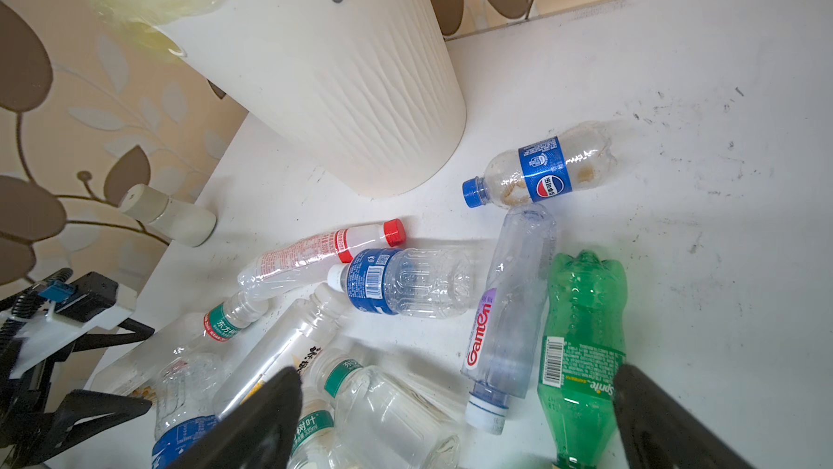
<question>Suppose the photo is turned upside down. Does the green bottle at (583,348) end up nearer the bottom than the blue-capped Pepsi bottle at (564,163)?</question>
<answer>no</answer>
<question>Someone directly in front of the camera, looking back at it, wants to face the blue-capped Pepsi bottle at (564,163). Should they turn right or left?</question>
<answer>left</answer>
